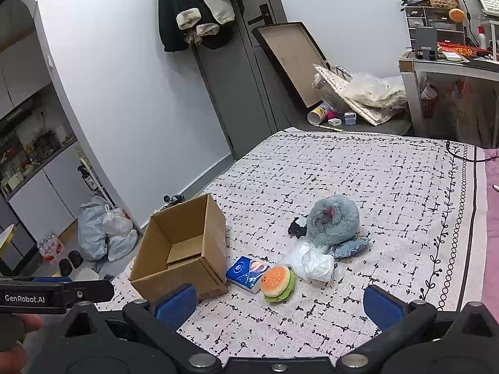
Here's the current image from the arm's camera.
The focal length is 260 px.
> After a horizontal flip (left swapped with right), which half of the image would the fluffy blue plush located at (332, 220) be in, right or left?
left
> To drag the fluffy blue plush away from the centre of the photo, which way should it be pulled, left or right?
right
